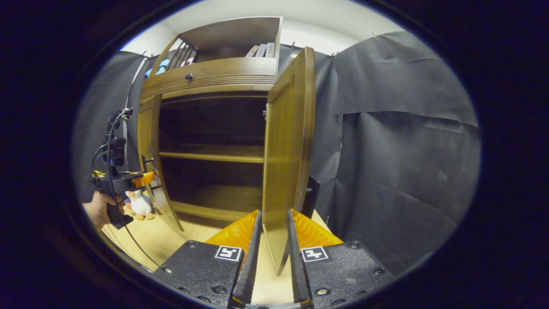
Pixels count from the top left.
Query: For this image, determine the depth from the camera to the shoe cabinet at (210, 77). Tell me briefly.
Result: The shoe cabinet at (210, 77) sits 311 mm from the camera.
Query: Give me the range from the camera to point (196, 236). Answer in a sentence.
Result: From the viewpoint of this photo, point (196, 236) is 455 mm away.
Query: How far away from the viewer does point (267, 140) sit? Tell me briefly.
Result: Along the camera's viewing axis, point (267, 140) is 371 mm out.
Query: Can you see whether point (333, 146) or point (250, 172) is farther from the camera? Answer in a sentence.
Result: In this photo, of point (333, 146) and point (250, 172), the more distant one is point (333, 146).
